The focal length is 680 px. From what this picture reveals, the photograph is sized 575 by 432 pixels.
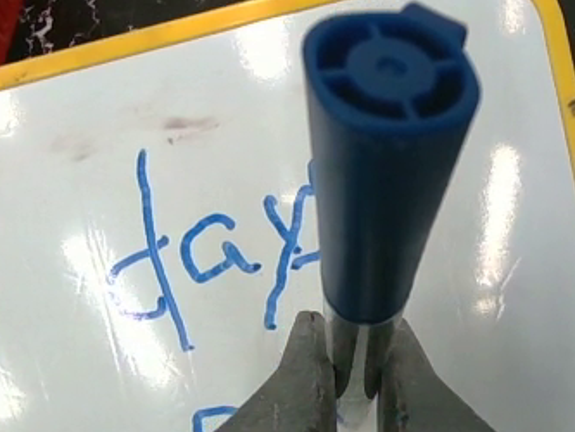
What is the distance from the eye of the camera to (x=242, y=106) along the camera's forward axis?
19.1 cm

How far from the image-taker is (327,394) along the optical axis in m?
0.101

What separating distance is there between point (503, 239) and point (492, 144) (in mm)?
27

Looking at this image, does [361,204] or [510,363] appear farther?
[510,363]

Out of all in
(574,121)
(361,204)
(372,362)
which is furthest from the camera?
(574,121)

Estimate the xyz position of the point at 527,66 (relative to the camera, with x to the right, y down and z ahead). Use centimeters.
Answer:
(6.5, -4.1, 18.0)

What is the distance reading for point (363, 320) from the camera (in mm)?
87

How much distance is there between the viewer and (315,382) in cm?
10.4

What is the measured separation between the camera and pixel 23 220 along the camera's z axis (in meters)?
0.200

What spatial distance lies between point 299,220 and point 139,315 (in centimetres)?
5.4

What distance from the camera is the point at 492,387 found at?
0.190 metres

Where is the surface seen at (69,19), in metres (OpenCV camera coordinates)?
(-0.173, -0.157, 0.575)

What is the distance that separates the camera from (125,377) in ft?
0.658

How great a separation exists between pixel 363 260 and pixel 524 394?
0.468 ft

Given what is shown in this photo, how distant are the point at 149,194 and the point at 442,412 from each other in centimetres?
12.7

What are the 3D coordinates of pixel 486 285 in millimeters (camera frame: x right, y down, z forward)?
(57, 20, 188)

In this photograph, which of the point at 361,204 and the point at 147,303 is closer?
the point at 361,204

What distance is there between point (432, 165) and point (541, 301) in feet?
0.491

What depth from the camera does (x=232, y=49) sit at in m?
0.189

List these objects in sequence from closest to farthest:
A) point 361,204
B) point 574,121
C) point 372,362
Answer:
1. point 361,204
2. point 372,362
3. point 574,121

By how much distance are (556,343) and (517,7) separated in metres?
0.095

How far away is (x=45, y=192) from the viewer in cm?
19.8

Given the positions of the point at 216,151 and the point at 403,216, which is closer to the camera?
the point at 403,216
